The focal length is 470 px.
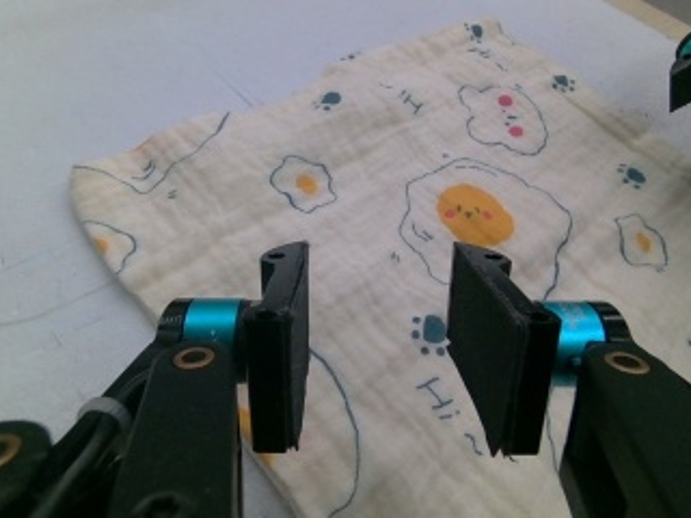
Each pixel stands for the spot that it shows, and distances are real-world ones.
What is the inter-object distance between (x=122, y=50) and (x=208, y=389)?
0.773 ft

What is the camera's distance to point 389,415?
153mm

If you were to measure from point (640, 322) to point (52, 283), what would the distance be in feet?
0.743

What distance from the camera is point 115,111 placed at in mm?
210

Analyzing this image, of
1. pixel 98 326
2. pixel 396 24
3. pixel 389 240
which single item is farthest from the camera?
pixel 396 24

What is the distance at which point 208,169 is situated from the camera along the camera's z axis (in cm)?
20.0

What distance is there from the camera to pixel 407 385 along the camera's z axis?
160mm

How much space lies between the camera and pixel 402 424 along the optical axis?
6.00 inches

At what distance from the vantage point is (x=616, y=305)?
0.654ft

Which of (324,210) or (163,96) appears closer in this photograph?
(324,210)

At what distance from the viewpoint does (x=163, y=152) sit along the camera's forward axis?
0.660ft

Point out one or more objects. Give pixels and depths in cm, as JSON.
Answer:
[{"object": "cloth", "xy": [482, 203], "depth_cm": 22.0}]

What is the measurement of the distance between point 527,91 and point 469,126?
0.203 ft

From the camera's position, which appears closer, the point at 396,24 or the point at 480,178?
the point at 480,178

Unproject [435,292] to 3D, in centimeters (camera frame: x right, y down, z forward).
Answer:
(3.5, 1.3, 18.5)

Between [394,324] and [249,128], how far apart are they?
4.58 inches

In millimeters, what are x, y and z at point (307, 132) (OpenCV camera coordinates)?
(-18, -61, 226)

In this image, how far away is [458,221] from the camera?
0.691 feet
